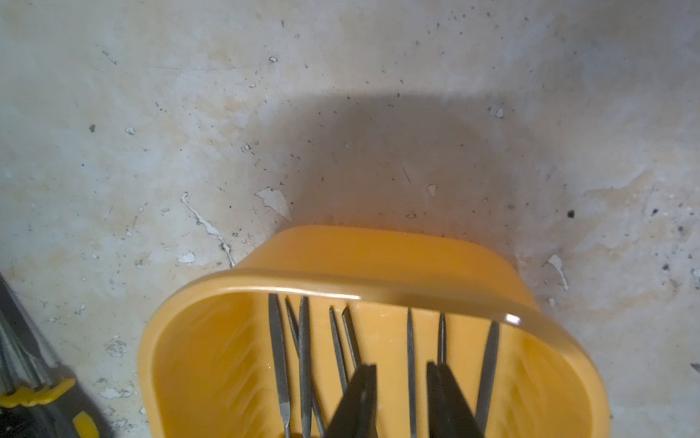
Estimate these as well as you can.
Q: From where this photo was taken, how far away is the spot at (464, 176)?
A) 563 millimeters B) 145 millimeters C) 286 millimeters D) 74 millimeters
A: B
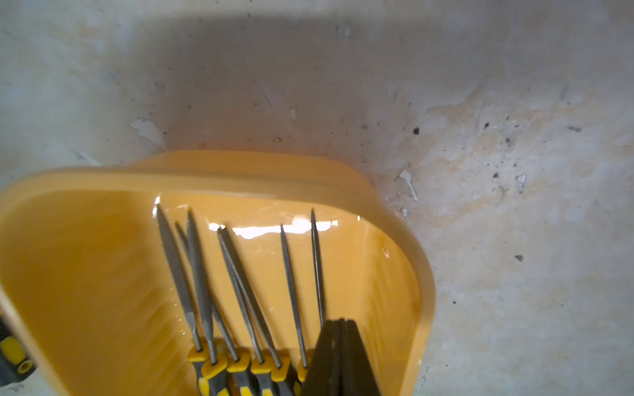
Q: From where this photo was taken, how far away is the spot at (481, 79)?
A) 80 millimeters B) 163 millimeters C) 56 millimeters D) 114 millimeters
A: D
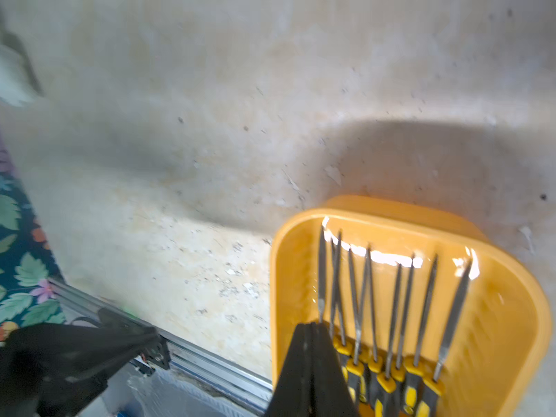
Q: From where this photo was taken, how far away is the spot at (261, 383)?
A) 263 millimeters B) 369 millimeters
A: B
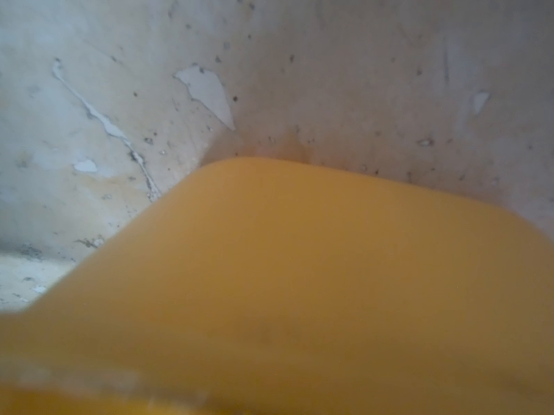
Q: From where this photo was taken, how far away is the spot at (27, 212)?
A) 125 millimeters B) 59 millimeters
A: A
